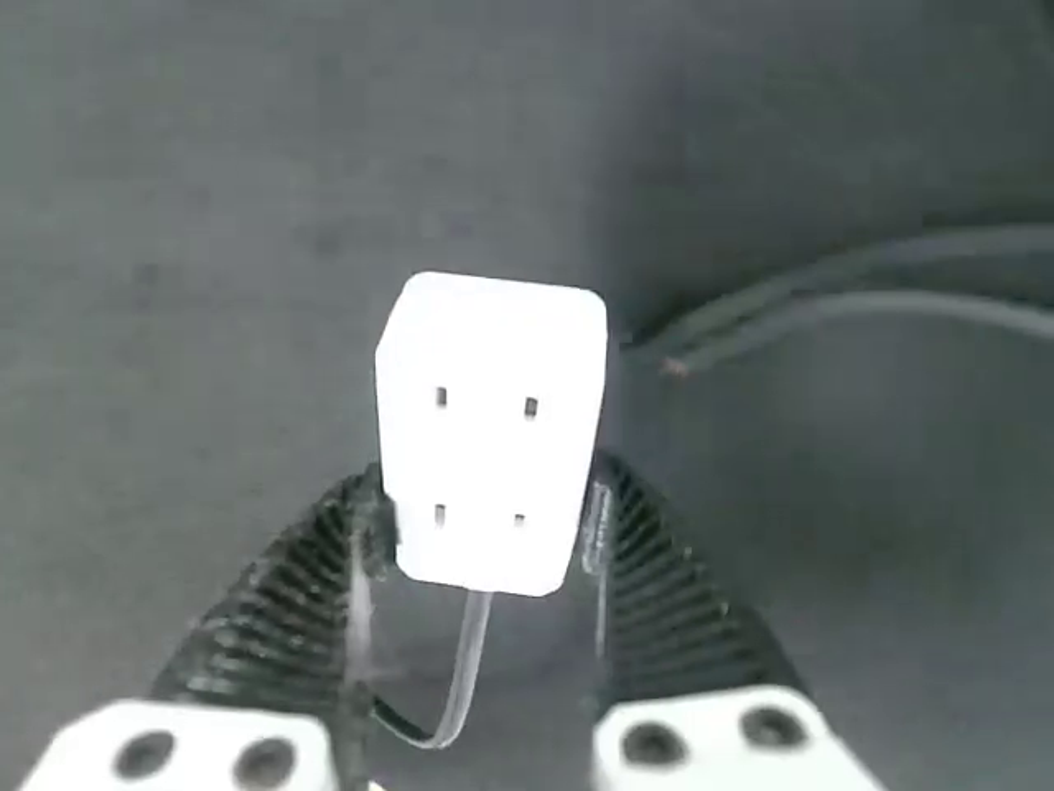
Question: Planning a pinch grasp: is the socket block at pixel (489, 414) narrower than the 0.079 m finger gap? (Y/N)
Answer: Y

